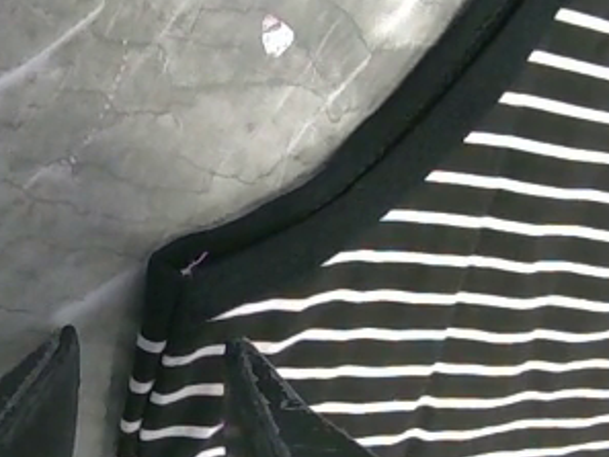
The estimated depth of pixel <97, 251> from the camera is one hundred forty-four millimetres.
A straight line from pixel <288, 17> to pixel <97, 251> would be fifty-five millimetres long.
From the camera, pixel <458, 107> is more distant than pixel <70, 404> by forty-three millimetres.
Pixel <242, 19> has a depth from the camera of one hundred forty-four millimetres.
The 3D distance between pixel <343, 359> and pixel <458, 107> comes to sixty-one millimetres.
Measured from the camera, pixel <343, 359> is one hundred eighty-seven millimetres away.
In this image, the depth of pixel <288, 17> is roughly one hundred forty-eight millimetres.
